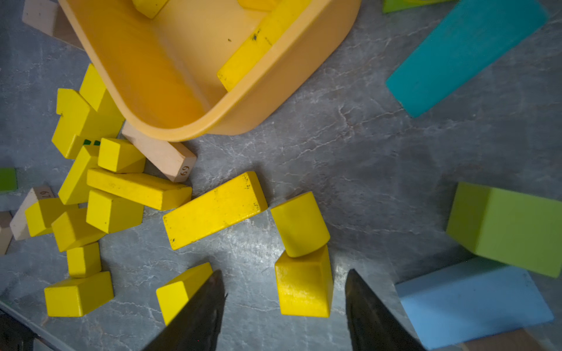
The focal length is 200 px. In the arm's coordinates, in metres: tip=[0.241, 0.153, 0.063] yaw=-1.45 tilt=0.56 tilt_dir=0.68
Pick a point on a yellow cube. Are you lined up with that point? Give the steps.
Yellow cube: at (304, 285)
Going straight down, the gripper lands at: (295, 262)
Error right in the picture ≈ 0.006 m
Error up in the picture ≈ -0.012 m
Picture right, in the arm's axes = (cos(yaw), sin(yaw)) = (cos(-1.45), sin(-1.45)) = (0.121, -0.993)
Picture up, in the arm's axes = (-sin(yaw), cos(yaw)) = (0.993, 0.121)
Move = error right × picture right + error up × picture up = 0.006 × (0.121, -0.993) + (-0.012) × (0.993, 0.121) = (-0.011, -0.007) m
Target = tip + move = (0.241, 0.153) + (-0.011, -0.007) = (0.230, 0.146) m
Length of the move = √((-0.011)² + (-0.007)²) = 0.013 m
Lined up (within 0.02 m)? 0.013 < 0.02, so yes
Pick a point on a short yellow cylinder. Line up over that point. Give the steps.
Short yellow cylinder: at (299, 225)
Going straight down, the gripper lands at: (295, 262)
Error right in the picture ≈ 0.003 m
Error up in the picture ≈ 0.021 m
Picture right, in the arm's axes = (cos(yaw), sin(yaw)) = (cos(-1.45), sin(-1.45)) = (0.121, -0.993)
Picture up, in the arm's axes = (-sin(yaw), cos(yaw)) = (0.993, 0.121)
Move = error right × picture right + error up × picture up = 0.003 × (0.121, -0.993) + 0.021 × (0.993, 0.121) = (0.021, 0.000) m
Target = tip + move = (0.241, 0.153) + (0.021, 0.000) = (0.262, 0.153) m
Length of the move = √(0.021² + 0.000²) = 0.021 m
Lined up to begin with (within 0.02 m)? 0.021 ≥ 0.02, so no
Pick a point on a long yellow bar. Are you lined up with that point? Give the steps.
Long yellow bar: at (214, 209)
Going straight down, the gripper lands at: (295, 262)
Error right in the picture ≈ -0.067 m
Error up in the picture ≈ 0.023 m
Picture right, in the arm's axes = (cos(yaw), sin(yaw)) = (cos(-1.45), sin(-1.45)) = (0.121, -0.993)
Picture up, in the arm's axes = (-sin(yaw), cos(yaw)) = (0.993, 0.121)
Move = error right × picture right + error up × picture up = -0.067 × (0.121, -0.993) + 0.023 × (0.993, 0.121) = (0.015, 0.069) m
Target = tip + move = (0.241, 0.153) + (0.015, 0.069) = (0.256, 0.222) m
Length of the move = √(0.015² + 0.069²) = 0.071 m
Lined up (within 0.02 m)? 0.071 ≥ 0.02, so no
